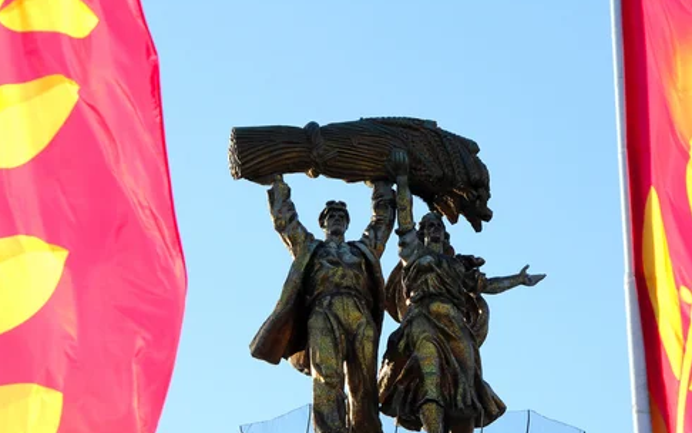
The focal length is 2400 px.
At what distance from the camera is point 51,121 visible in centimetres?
2024

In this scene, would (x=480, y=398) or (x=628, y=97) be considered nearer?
(x=628, y=97)

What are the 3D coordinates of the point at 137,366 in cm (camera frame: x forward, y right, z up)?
(1950, -169, -122)

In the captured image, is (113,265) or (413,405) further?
(413,405)

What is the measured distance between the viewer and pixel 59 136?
66.4ft

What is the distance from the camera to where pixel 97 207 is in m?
20.1

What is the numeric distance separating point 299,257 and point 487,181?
8.93ft

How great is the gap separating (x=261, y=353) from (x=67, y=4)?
7443 mm

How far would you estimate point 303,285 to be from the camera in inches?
1084

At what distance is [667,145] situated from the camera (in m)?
21.8

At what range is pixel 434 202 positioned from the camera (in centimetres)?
2904

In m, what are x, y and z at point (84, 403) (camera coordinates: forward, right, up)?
(19.06, -2.08, -1.49)

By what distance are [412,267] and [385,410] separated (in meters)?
1.82

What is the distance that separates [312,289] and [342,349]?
0.91m

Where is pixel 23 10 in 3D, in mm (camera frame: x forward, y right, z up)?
(20611, -2767, 1765)

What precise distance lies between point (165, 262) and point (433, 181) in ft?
29.3

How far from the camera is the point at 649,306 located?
21474mm

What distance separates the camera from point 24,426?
18.8 meters

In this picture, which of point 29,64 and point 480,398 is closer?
point 29,64

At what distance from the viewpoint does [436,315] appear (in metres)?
27.3

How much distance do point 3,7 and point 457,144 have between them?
9505mm
